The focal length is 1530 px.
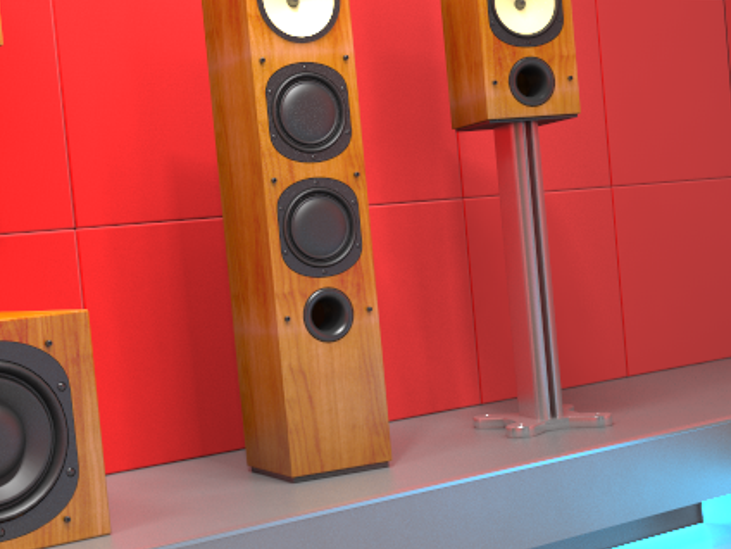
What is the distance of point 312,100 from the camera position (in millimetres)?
2793

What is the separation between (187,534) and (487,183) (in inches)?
62.0

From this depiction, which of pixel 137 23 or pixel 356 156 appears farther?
pixel 137 23

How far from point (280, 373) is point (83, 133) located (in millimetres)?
705

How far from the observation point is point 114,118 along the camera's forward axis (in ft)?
10.4

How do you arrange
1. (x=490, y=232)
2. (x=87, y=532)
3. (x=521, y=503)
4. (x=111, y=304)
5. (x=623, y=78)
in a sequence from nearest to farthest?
(x=87, y=532)
(x=521, y=503)
(x=111, y=304)
(x=490, y=232)
(x=623, y=78)

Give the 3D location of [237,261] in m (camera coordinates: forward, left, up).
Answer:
(2.92, 0.24, 0.02)

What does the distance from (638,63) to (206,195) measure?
1.36 meters

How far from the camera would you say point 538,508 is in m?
2.74

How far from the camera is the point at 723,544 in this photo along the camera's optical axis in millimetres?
3037

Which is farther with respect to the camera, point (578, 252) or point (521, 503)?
point (578, 252)

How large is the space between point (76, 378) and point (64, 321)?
92 millimetres

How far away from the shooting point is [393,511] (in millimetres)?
2555

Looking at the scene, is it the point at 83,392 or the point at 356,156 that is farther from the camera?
the point at 356,156

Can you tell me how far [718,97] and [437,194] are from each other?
1.04 metres

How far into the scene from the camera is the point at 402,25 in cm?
359

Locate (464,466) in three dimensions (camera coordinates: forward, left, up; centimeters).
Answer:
(278, -18, -35)

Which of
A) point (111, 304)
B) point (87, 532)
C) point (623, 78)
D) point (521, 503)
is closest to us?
point (87, 532)

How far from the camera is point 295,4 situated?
2809 mm

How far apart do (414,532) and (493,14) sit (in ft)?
3.56

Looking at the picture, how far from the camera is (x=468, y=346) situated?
367cm

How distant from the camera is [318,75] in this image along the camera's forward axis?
9.19ft

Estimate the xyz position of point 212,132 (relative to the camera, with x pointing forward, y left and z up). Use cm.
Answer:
(329, 32, 30)
